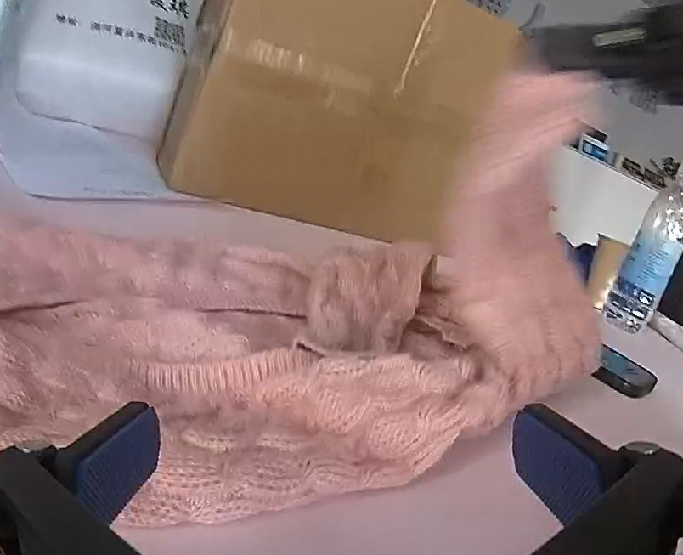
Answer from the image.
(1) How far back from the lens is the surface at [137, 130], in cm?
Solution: 74.0cm
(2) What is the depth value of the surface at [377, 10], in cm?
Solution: 59.5cm
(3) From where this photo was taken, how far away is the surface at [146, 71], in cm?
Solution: 72.0cm
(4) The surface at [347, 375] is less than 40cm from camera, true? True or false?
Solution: True
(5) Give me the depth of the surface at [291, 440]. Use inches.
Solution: 9.5in
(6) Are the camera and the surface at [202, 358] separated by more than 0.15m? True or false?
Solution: True
